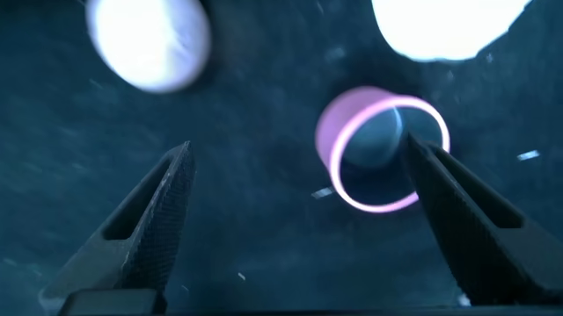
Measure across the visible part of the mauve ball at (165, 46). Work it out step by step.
Actual size ≈ 6.6 cm
Edge pixels: (94, 46), (209, 46)
Size in pixels = 209 − 94 = 115 px
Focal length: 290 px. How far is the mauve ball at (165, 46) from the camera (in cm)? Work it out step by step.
Distance from the camera = focal length × actual size ÷ size in pixels = 290 × 6.6 ÷ 115 = 16.6 cm
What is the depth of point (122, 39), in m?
0.154
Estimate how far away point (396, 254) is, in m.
0.315
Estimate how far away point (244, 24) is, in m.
0.201
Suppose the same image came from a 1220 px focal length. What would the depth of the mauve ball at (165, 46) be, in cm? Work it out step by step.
Distance from the camera = focal length × actual size ÷ size in pixels = 1220 × 6.6 ÷ 115 = 70.0 cm
